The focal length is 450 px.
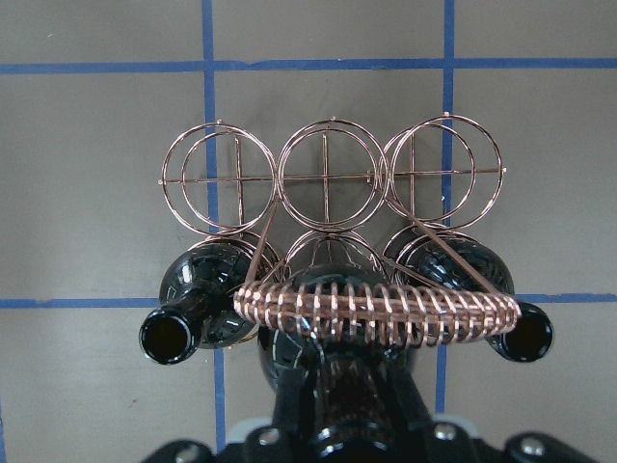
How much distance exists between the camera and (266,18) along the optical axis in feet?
1.42

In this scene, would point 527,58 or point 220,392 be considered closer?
point 527,58

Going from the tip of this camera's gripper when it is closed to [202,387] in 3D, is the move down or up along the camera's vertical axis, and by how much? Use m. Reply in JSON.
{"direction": "down", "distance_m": 0.111}

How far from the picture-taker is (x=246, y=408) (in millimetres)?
483

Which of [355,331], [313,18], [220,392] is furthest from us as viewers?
[220,392]

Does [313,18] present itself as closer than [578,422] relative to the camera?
Yes

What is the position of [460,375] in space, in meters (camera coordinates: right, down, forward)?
(0.157, 0.158, 0.479)

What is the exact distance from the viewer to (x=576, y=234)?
46.1 cm

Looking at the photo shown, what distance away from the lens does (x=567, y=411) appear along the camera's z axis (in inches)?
19.08

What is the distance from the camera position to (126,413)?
0.48 meters

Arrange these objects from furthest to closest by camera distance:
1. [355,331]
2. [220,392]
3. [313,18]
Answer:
1. [220,392]
2. [313,18]
3. [355,331]

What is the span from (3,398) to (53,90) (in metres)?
0.34

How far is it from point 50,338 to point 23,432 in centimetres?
11.5

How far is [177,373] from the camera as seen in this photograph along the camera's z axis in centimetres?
47.9

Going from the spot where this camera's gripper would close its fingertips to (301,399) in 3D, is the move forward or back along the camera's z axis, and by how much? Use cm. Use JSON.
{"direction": "back", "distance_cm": 2.3}

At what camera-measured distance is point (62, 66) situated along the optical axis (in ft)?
1.44

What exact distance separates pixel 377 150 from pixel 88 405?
0.41m

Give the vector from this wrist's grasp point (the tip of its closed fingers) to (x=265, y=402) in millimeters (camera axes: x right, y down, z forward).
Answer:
(-64, 128, 323)

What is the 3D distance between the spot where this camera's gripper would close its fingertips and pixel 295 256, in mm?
303

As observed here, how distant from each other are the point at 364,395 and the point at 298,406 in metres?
0.02

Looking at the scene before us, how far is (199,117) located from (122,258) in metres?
0.17

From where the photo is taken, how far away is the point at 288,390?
0.14m

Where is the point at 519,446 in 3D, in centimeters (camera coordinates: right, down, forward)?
(4.8, 5.1, 10.5)

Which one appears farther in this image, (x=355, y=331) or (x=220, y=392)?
(x=220, y=392)

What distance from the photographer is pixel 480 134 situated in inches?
17.66

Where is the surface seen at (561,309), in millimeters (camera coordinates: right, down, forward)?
(262, 85, 471)

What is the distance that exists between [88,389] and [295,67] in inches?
15.93
